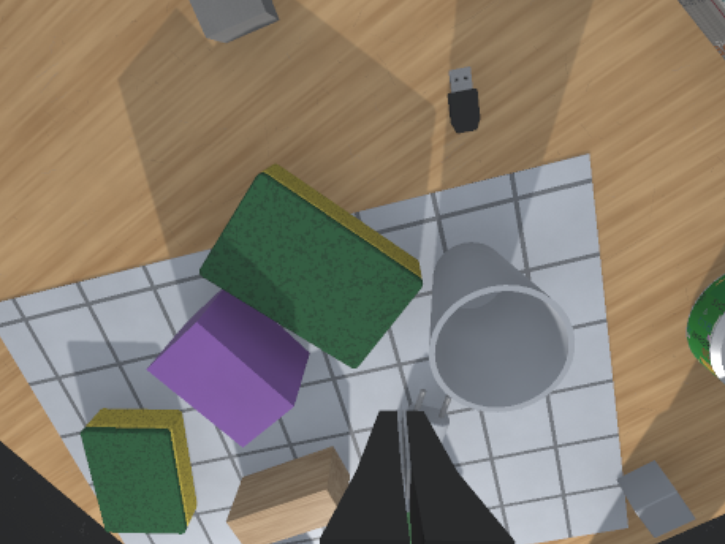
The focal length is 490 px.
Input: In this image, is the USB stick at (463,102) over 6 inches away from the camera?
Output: yes
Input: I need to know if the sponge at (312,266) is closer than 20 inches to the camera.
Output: yes
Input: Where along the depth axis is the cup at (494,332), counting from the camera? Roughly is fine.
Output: about 12 inches
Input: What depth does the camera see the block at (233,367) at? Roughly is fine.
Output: about 11 inches
